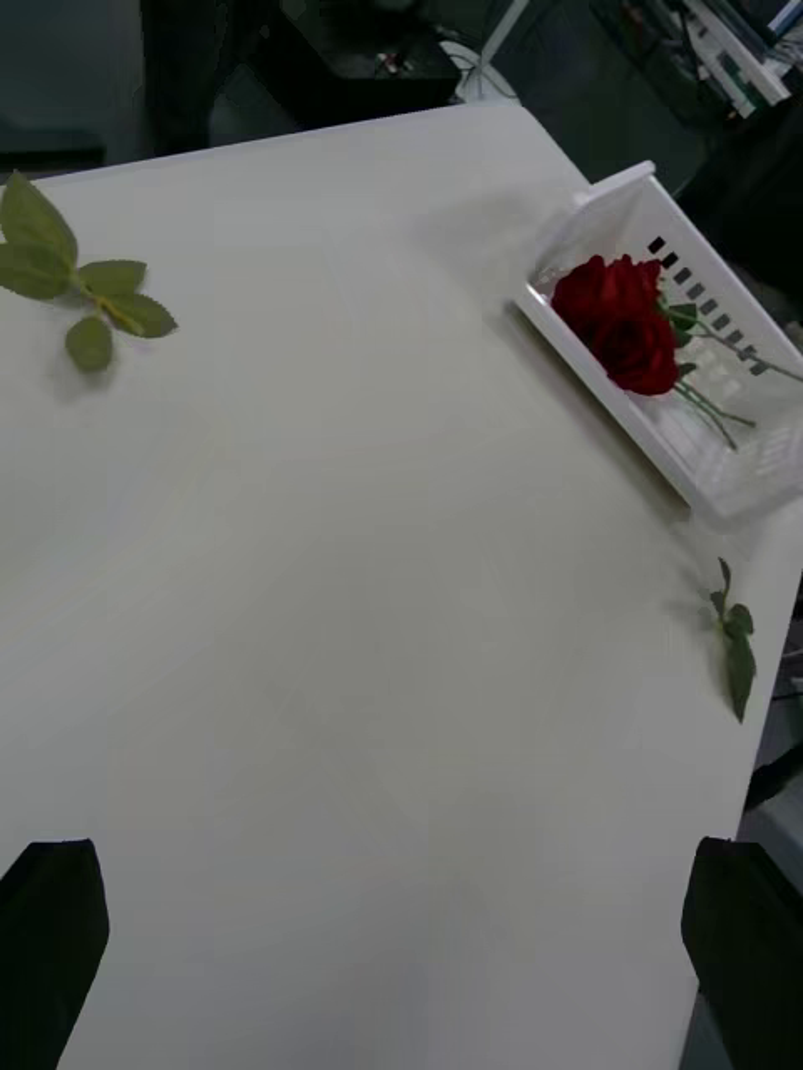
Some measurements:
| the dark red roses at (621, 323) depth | 26.4 in. |
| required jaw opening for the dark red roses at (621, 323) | 4.2 in. |
